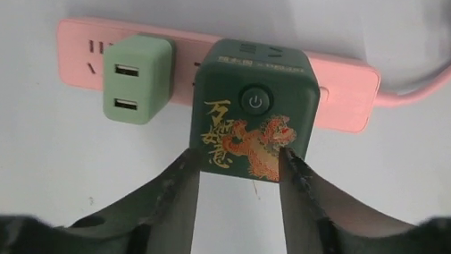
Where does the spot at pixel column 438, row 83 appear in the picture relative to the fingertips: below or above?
Above.

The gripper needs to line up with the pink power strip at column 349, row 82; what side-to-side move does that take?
Right 6.9 centimeters.

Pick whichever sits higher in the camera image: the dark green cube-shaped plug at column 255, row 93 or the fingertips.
The dark green cube-shaped plug at column 255, row 93.

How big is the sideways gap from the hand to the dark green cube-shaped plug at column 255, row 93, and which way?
Right 0.8 centimeters.

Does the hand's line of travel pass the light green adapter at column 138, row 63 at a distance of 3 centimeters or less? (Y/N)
N.

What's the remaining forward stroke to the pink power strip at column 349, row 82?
7.2 centimeters.

